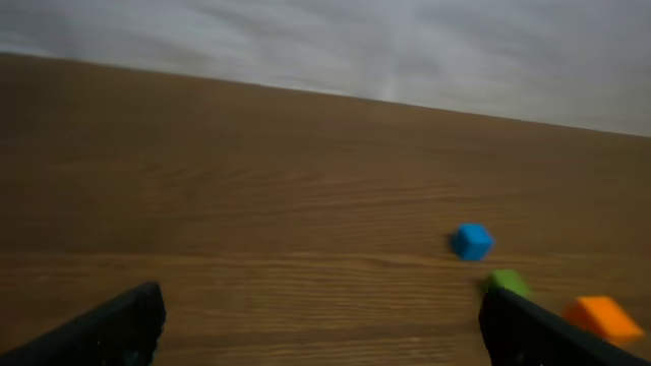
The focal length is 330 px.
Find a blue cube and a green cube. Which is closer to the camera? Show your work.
Blue cube: pixel (473, 242), depth ~ 32.3 cm
Green cube: pixel (505, 279), depth ~ 29.1 cm
Depths: 29.1 < 32.3
Closer: green cube
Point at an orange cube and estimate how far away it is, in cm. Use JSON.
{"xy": [595, 313], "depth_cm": 21.4}
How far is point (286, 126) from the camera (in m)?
0.484
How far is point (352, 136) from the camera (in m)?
0.501
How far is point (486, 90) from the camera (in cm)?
66.4
